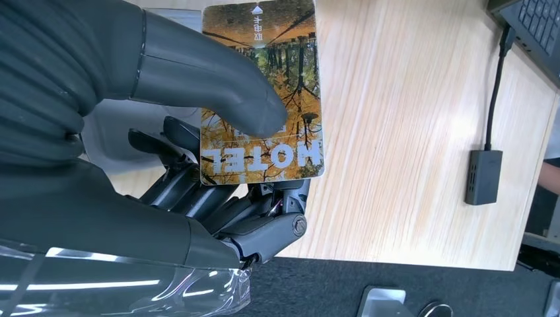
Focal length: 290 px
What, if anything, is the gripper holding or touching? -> A hotel key card
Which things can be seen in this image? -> Robotic hand, printed card, wooden table, black adapter with cable, part of a laptop, dark carpet
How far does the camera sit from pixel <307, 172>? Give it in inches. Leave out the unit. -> 4.8
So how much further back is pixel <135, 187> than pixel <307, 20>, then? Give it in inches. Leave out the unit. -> 3.3
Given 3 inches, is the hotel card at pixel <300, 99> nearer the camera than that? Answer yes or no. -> no
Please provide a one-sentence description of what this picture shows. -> A dark robotic hand grips a printed card above a light wooden table, with a black adapter on a cable and part of a laptop to the right and a dark carpeted floor below.
